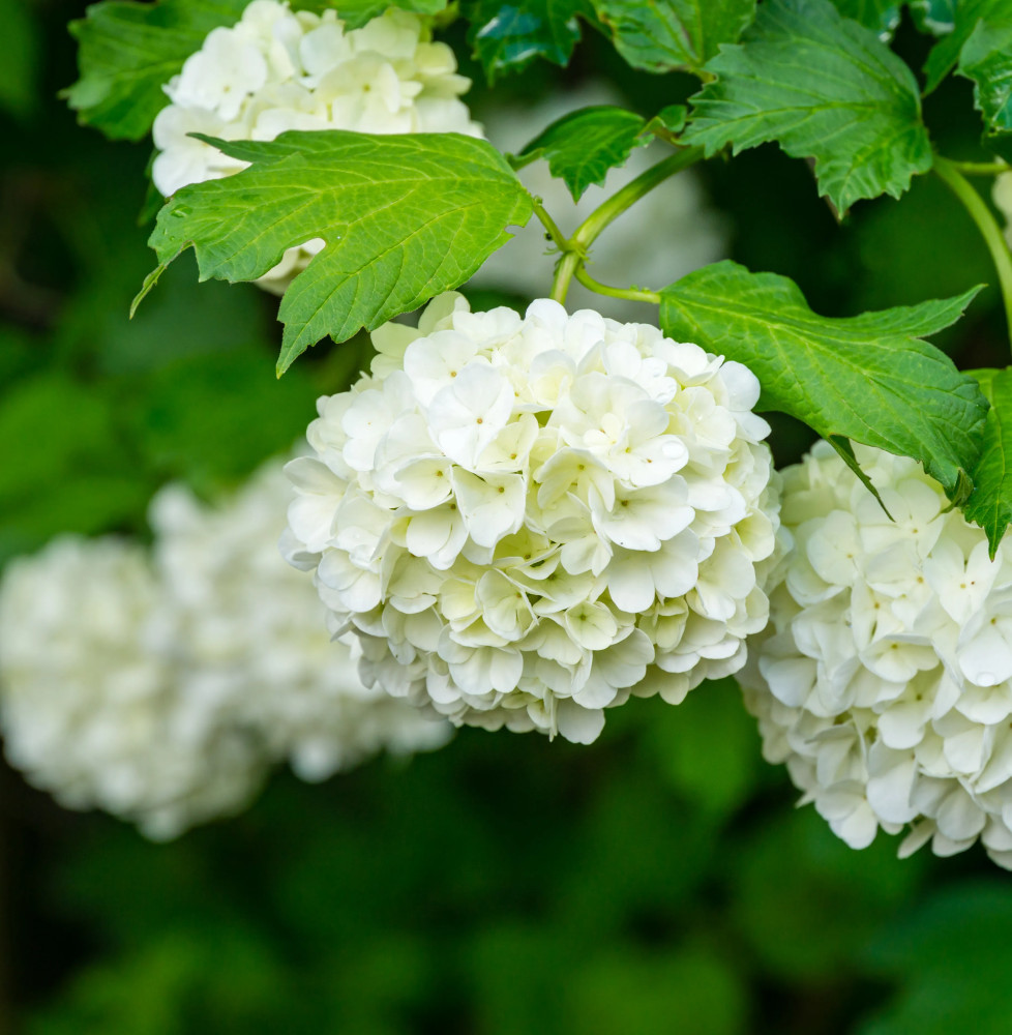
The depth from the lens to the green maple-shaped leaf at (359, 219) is 28.2 centimeters.
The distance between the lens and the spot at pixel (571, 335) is 27.6 centimeters.
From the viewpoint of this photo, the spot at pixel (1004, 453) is 27.5 centimeters away.
